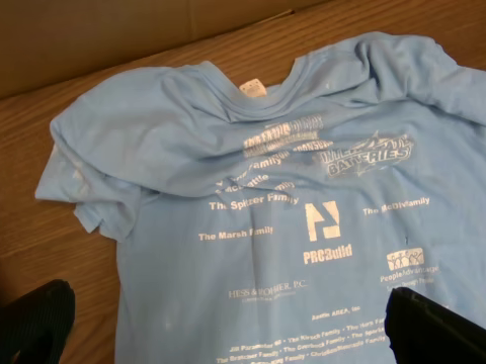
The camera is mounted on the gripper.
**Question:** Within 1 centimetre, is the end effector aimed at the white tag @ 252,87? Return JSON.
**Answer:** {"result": false}

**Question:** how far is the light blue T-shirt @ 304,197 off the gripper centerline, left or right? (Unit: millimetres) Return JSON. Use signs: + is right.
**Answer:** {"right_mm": 81}

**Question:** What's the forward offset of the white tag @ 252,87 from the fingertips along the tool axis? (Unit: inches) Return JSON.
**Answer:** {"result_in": 12.1}

